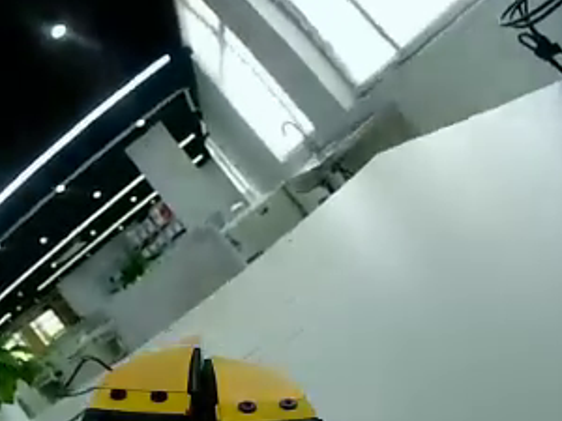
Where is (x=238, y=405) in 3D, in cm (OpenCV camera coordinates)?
(-0.8, 4.5, 8.3)

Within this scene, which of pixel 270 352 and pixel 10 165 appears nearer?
pixel 270 352

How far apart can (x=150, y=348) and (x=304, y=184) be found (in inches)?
60.46

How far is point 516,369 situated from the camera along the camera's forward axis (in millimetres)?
176

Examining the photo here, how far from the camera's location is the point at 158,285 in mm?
1161

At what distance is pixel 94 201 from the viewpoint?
16.567 ft

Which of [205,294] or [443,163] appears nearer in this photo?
[443,163]

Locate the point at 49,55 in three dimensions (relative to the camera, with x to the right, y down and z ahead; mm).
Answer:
(-1986, -1326, 2823)

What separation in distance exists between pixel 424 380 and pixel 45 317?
544.6cm

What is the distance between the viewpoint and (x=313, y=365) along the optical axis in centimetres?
35.0

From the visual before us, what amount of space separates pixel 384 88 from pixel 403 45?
0.258 m

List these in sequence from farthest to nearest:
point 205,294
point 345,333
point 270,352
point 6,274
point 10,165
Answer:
point 6,274, point 10,165, point 205,294, point 270,352, point 345,333

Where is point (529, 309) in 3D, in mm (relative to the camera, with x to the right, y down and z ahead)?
(155, 65, 206)

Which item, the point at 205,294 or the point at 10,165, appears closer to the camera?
the point at 205,294

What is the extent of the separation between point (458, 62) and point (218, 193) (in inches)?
164.69

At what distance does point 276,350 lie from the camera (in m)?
0.440

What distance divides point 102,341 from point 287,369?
159.72 inches

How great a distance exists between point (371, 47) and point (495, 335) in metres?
1.775

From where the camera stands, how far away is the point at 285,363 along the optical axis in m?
0.393

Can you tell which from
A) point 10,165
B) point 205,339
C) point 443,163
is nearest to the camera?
point 443,163

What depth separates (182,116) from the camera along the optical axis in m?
5.313

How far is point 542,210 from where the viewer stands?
275 mm

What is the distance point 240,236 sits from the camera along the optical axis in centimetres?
309.2
